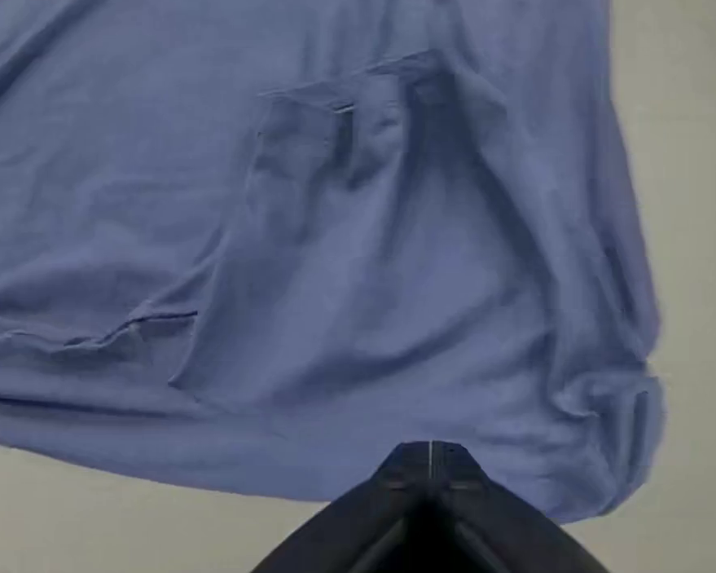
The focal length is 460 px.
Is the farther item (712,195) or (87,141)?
(87,141)

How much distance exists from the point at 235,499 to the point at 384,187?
164mm

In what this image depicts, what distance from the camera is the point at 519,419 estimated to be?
0.19 meters

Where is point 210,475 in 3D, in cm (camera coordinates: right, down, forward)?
(-7.0, 8.7, 19.8)

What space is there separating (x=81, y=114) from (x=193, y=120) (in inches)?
3.91

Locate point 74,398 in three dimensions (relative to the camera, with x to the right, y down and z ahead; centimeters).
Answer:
(-15.0, 5.9, 21.4)

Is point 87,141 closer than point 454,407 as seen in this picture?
No

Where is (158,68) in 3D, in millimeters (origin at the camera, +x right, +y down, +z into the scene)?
(-143, -146, 281)

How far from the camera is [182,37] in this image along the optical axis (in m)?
0.29

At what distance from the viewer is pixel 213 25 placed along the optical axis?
0.29 m

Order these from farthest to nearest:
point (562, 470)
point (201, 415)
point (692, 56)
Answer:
point (692, 56) > point (201, 415) > point (562, 470)

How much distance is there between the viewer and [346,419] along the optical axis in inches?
7.91

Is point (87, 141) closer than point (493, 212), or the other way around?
point (493, 212)

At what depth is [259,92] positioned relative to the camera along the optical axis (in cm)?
26.0

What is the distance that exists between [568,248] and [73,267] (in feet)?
0.85

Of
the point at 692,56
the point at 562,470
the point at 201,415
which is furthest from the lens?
the point at 692,56

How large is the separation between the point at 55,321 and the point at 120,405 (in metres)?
0.07

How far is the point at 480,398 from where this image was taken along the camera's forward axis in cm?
19.5

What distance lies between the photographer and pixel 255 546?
187mm

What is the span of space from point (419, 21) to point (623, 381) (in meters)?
0.25

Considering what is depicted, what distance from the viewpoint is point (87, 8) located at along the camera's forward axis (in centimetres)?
33.0

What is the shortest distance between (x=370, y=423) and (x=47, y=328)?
18.6 cm

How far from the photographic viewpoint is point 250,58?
0.894ft
